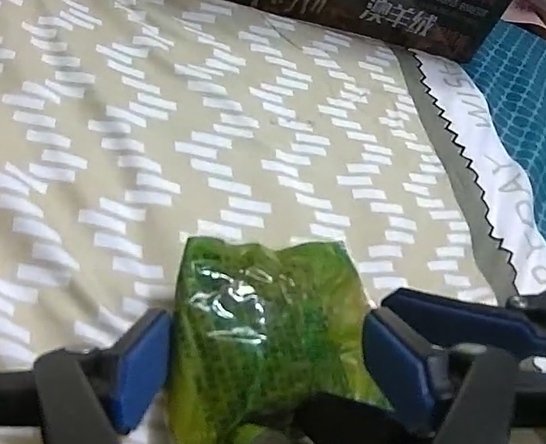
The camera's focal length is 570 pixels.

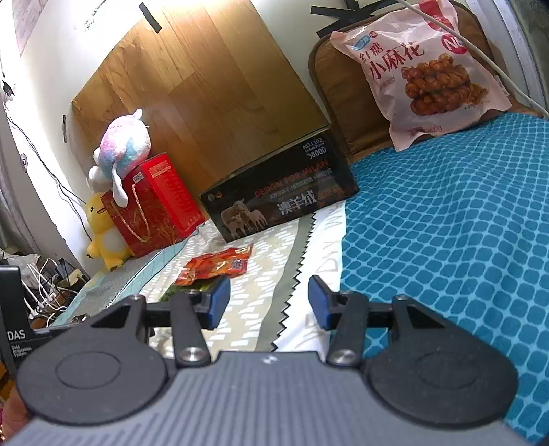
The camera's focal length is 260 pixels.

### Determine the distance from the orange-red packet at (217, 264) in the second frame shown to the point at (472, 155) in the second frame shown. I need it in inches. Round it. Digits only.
12

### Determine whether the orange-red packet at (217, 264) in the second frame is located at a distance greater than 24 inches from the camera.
nope

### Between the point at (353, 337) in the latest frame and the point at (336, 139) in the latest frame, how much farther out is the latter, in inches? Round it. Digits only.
7

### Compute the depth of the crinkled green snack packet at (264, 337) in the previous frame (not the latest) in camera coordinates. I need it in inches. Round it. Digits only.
6

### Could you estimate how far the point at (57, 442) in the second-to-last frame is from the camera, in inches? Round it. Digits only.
3

